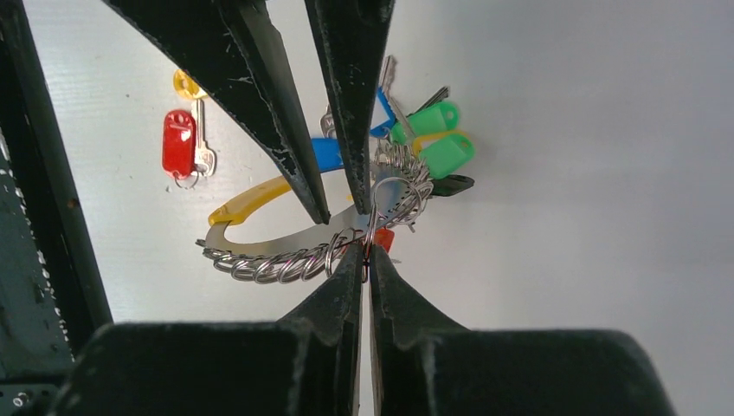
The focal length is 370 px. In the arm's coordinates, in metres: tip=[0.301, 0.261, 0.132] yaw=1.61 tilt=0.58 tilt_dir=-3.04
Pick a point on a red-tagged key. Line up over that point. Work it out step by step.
Red-tagged key: at (179, 125)
Where the gripper would land: (373, 178)
Gap right in the picture ≈ -0.134 m
Gap up in the picture ≈ 0.037 m
Picture right, in the arm's axes = (cos(yaw), sin(yaw)) = (cos(1.61), sin(1.61)) = (-0.039, 0.999)
Picture up, in the arm's axes = (-sin(yaw), cos(yaw)) = (-0.999, -0.039)
Move = gap right · picture right + gap up · picture up = -0.134 · (-0.039, 0.999) + 0.037 · (-0.999, -0.039) = (-0.032, -0.135) m
Goal = tip + move = (0.301, 0.261) + (-0.032, -0.135) = (0.269, 0.126) m
Length of the move = √((-0.032)² + (-0.135)²) = 0.139 m
Lined up before the move (within 0.02 m)? 0.139 ≥ 0.02, so no
